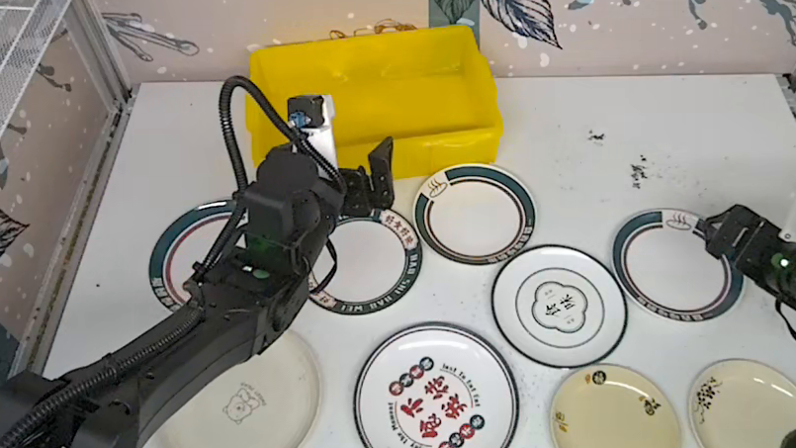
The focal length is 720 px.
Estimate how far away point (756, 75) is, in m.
1.263
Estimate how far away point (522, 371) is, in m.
0.913
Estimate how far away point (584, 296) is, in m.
0.977
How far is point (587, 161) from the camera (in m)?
1.149
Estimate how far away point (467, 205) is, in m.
1.082
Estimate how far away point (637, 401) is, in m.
0.884
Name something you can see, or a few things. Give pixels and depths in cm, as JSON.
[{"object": "white plate red characters", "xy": [436, 404], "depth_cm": 88.0}]
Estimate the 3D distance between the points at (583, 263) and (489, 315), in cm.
15.6
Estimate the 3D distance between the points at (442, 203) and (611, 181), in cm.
26.7
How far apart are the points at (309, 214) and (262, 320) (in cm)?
10.7
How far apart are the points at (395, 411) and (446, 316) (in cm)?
14.6
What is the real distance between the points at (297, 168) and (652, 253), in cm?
57.7
